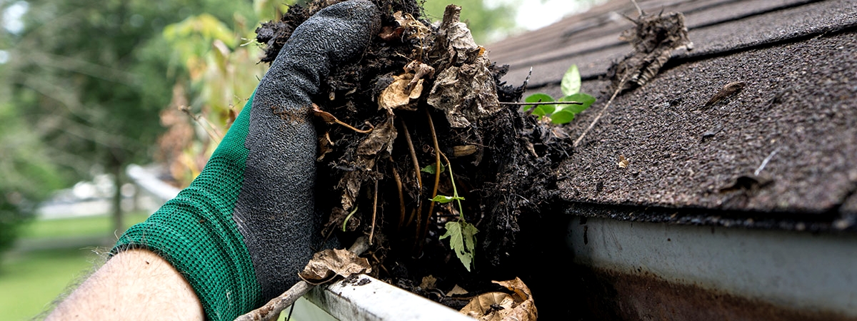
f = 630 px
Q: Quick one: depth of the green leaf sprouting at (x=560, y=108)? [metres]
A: 0.493 m or so.
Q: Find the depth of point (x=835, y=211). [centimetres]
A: Roughly 23.3 cm from the viewpoint.
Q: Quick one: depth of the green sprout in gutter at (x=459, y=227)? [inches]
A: 15.3 in from the camera.
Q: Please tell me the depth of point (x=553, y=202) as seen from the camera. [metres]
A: Looks like 0.380 m.
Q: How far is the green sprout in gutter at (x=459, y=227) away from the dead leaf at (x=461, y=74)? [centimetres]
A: That's roughly 9.4 cm.
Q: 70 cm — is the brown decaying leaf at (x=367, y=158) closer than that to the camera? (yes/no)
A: Yes
